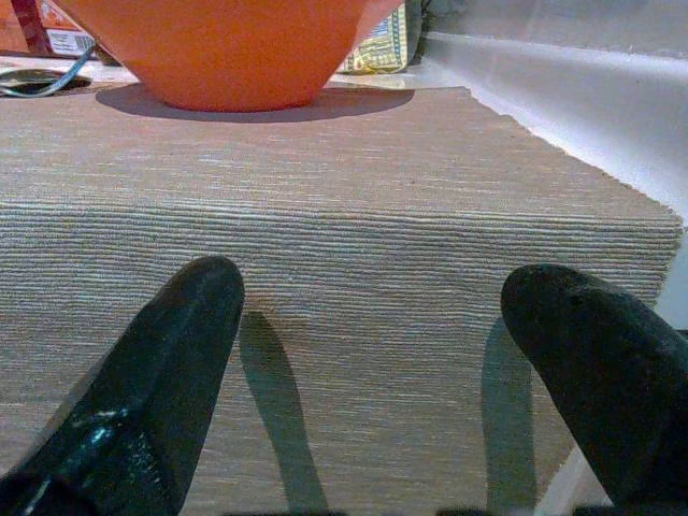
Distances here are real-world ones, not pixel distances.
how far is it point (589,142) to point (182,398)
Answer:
Approx. 6.6 inches
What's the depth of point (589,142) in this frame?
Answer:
Approx. 6.5 inches
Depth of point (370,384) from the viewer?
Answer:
Approx. 5.3 inches
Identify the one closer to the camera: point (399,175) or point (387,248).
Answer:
Point (387,248)
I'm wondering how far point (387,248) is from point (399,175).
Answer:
Approx. 1.3 inches
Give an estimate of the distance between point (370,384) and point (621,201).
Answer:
Approx. 3.5 inches
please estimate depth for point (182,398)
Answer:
Approx. 2.6 inches
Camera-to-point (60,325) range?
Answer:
Approx. 5.0 inches
